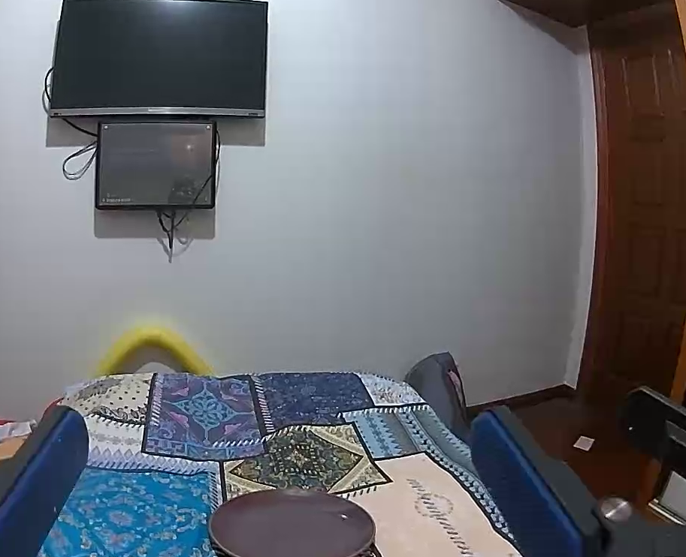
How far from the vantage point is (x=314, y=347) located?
5.674 feet

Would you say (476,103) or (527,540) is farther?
(476,103)

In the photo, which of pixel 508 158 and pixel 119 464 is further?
pixel 508 158

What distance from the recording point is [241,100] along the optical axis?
143.3cm

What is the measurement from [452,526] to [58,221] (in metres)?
1.444

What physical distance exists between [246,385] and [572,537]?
0.876 m

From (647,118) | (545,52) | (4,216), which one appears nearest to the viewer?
(4,216)

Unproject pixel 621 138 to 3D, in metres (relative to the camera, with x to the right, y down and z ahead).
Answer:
(1.419, -0.684, 1.935)

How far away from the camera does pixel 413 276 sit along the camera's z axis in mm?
1847

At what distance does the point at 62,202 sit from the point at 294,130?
850 mm

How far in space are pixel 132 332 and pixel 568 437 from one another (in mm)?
1939

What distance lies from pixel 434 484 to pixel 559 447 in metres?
1.553

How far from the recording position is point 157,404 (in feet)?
2.431

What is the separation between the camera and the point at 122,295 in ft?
4.718

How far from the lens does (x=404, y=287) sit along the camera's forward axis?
72.31 inches

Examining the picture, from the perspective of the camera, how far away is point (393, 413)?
83.5 centimetres

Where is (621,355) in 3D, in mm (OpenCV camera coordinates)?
(1417, 380, 2006)

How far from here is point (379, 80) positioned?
1678 mm

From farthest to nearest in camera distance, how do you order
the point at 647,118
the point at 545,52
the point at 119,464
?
the point at 545,52 → the point at 647,118 → the point at 119,464

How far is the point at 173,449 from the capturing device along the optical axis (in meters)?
0.662

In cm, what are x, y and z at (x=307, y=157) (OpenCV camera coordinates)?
(-12.1, -43.5, 161.6)

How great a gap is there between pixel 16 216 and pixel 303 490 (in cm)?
133.5

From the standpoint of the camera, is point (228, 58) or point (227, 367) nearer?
point (228, 58)
